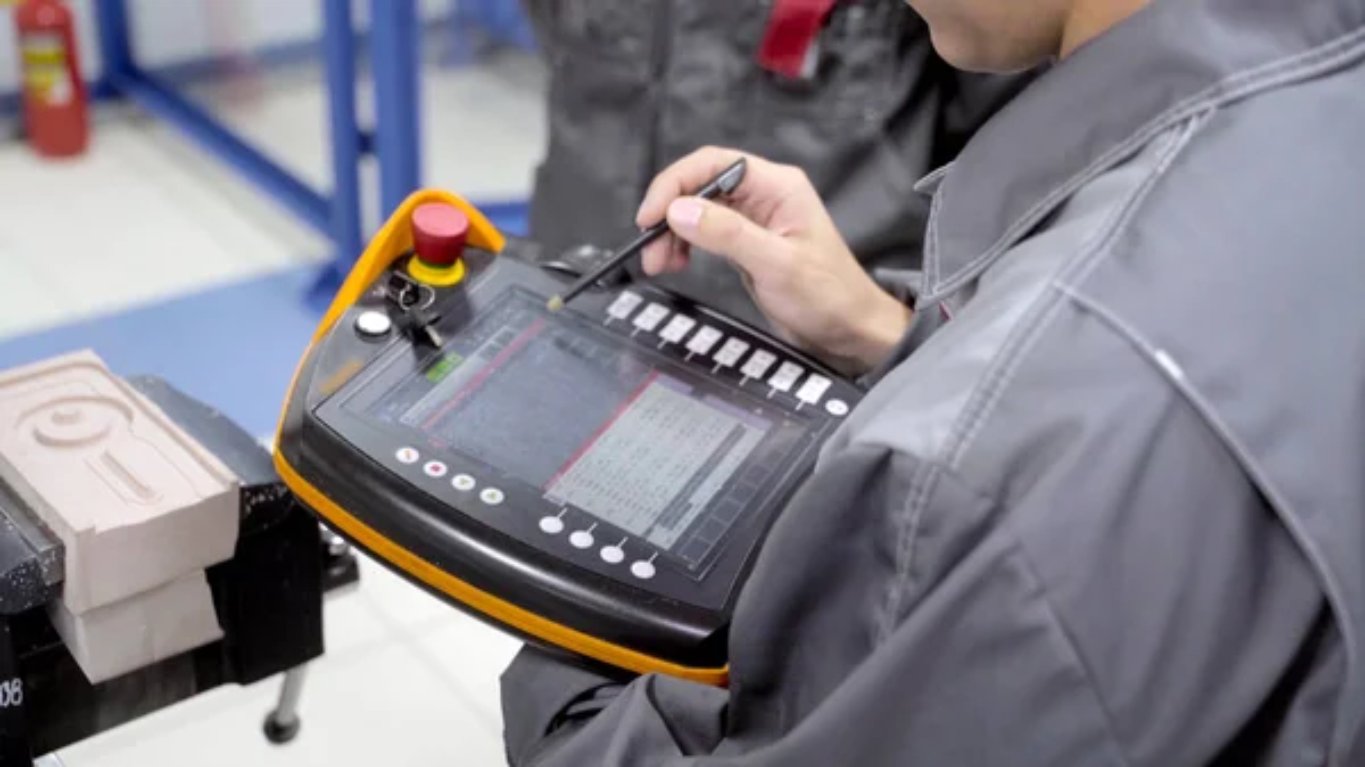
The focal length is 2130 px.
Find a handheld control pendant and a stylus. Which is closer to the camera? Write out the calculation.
Handheld control pendant: at (549, 442), depth ≈ 117.0 cm
Stylus: at (649, 235), depth ≈ 131.3 cm
Comparison: 117.0 < 131.3
Closer to the camera: handheld control pendant
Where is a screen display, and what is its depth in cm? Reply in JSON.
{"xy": [594, 424], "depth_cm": 119.0}
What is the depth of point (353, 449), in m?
1.14
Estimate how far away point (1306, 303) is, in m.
0.88
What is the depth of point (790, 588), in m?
0.95
